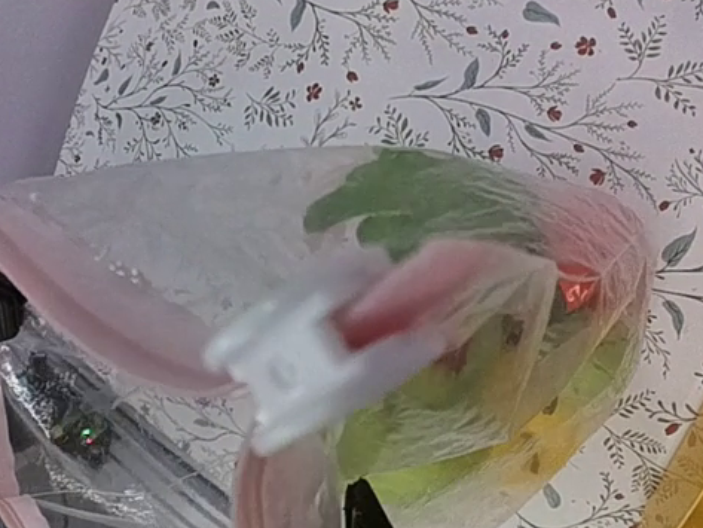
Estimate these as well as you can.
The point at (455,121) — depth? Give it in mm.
About 374 millimeters.

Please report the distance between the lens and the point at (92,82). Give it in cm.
About 59.8 centimeters.

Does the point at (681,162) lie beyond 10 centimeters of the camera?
Yes.

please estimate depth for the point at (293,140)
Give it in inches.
About 17.3 inches.

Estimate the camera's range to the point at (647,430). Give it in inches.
About 11.8 inches.

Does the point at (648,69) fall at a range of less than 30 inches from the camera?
Yes.

